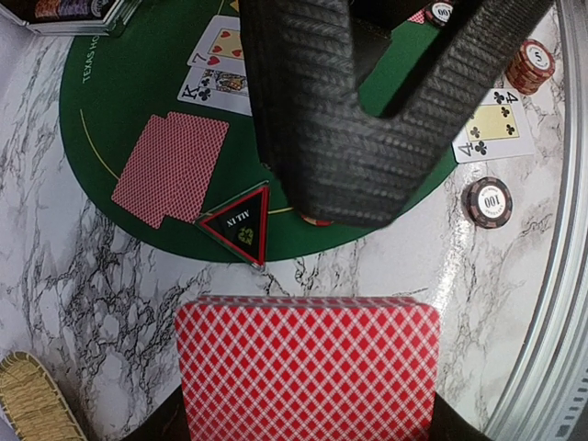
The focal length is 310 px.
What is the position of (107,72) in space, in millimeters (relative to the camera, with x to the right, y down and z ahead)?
(-207, -167, 262)

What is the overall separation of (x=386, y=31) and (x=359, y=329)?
122 mm

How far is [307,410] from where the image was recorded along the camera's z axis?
0.206 feet

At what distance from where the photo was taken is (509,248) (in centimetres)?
21.5

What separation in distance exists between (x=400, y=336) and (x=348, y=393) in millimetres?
17

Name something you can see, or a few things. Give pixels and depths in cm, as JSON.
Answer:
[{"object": "deck", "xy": [307, 367], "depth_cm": 6.3}]

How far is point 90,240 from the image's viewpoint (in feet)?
0.837

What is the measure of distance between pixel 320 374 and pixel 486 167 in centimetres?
23.1

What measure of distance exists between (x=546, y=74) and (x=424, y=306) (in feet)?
0.867

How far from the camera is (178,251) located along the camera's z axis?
9.53 inches

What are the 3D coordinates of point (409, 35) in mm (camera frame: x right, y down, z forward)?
(98, -171, 229)

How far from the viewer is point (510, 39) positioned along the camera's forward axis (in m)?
0.035

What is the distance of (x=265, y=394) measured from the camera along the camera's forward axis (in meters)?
0.064

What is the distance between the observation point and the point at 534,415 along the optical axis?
20.2cm

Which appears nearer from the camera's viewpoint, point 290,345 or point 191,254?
point 290,345

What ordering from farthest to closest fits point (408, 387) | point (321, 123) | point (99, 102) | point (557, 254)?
point (99, 102) > point (557, 254) > point (408, 387) > point (321, 123)

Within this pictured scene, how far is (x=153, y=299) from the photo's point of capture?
245 millimetres
